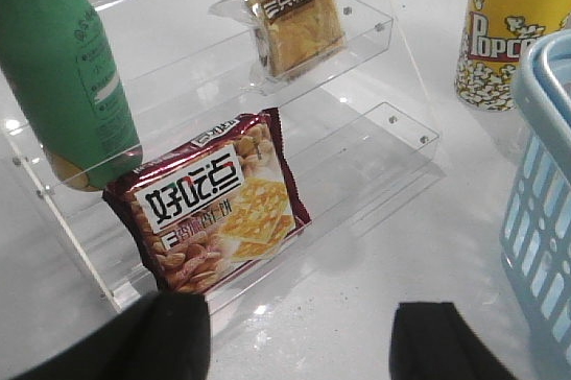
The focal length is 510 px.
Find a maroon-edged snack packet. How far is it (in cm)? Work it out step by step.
Position in the image: (208, 210)
Opposite edges: (138, 247), (288, 168)
Size in pixels = √((288 - 138)² + (247 - 168)²) = 170 px
True size ≈ 13.5 cm
Depth = focal length × true size / size in pixels = 510 × 13.5 / 170 = 40.5 cm
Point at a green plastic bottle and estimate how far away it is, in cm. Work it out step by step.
Position in the image: (48, 41)
Opposite edges: (17, 100), (111, 54)
Size in pixels = √((111 - 17)² + (100 - 54)²) = 105 px
True size ≈ 6.4 cm
Depth = focal length × true size / size in pixels = 510 × 6.4 / 105 = 31.1 cm
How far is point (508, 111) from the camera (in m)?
0.59
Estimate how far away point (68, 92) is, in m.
0.31
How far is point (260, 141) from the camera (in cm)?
39.1
